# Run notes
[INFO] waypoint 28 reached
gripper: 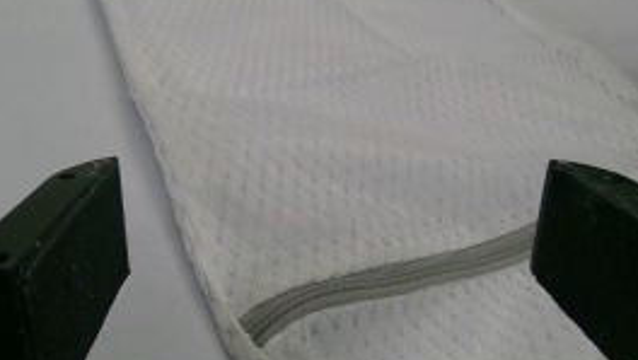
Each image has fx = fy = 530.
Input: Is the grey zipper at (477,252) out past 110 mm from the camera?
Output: yes
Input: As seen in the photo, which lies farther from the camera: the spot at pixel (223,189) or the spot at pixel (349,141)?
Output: the spot at pixel (349,141)
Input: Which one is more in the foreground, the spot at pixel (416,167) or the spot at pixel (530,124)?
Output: the spot at pixel (416,167)
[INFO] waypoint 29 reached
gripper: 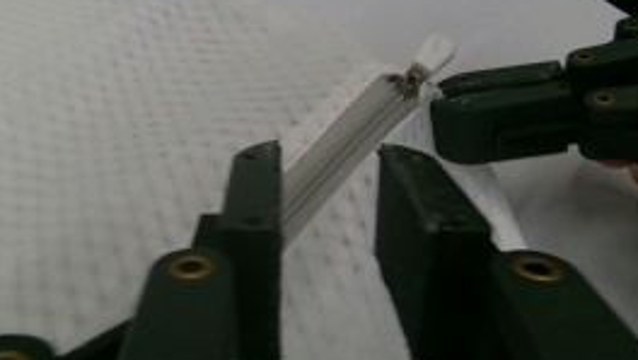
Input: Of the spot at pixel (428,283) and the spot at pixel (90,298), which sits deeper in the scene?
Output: the spot at pixel (90,298)
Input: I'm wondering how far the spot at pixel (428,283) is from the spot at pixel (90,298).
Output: 99 mm
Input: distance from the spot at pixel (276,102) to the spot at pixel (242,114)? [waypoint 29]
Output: 17 mm
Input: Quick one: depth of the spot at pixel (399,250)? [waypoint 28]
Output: 205 mm
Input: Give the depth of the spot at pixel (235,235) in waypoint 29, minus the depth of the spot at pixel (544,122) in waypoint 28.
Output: -216 mm
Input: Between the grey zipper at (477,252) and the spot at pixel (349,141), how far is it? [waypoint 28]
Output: 73 mm
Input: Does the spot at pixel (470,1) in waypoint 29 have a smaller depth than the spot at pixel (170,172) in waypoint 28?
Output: no
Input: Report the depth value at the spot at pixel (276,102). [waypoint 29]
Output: 210 mm
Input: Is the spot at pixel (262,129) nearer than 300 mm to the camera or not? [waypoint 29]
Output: yes
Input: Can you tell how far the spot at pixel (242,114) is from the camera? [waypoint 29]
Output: 201 mm
